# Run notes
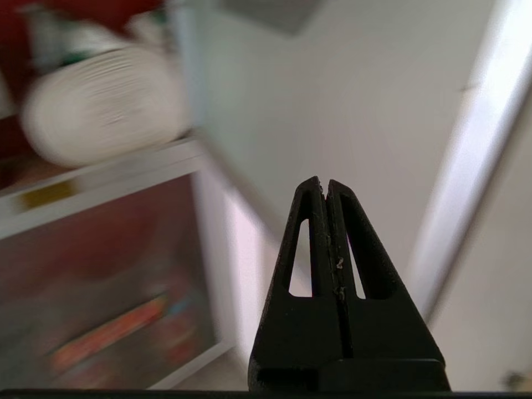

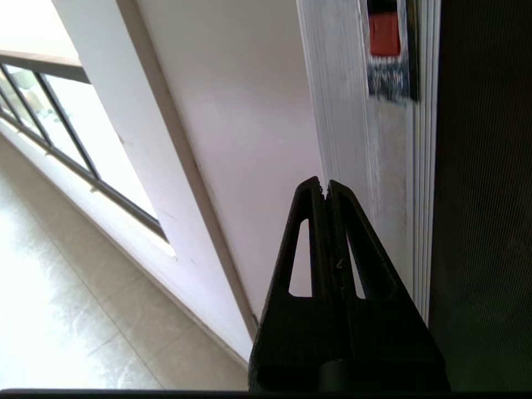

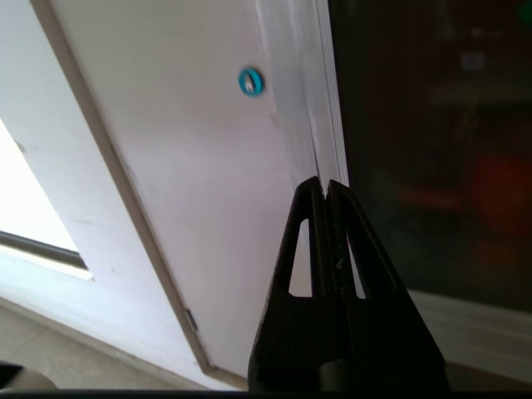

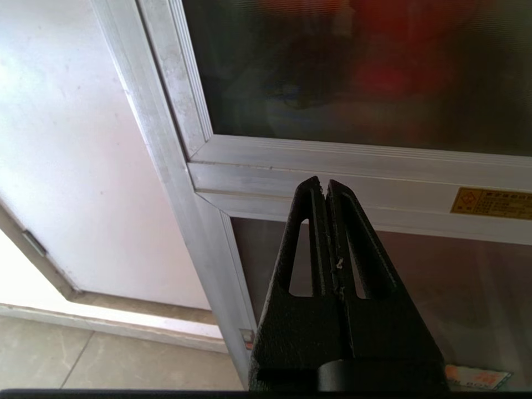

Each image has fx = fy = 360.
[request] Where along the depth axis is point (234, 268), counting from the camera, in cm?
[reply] ~49.0cm
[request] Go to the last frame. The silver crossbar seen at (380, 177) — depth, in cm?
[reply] ~32.8cm
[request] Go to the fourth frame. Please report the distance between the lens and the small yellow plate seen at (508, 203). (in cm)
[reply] ~31.3cm
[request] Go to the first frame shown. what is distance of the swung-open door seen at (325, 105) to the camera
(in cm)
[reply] ~37.9cm
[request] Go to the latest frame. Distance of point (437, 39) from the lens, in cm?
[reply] ~25.1cm
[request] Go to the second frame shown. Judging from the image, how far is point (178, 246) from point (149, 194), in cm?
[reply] ~22.3cm
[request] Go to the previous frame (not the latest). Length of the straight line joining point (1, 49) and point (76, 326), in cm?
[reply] ~135.7cm
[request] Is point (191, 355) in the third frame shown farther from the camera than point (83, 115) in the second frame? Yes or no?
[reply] no
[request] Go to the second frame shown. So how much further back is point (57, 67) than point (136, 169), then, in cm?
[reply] ~28.6cm
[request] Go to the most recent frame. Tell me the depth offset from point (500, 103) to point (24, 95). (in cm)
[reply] ~38.9cm
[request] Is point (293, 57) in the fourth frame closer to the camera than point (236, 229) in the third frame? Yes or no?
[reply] yes
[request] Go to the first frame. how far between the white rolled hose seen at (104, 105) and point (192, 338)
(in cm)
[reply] ~72.5cm
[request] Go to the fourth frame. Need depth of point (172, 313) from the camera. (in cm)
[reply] ~111.7cm
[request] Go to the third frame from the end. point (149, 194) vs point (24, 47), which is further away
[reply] point (24, 47)
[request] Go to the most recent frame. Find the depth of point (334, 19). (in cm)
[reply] ~25.8cm
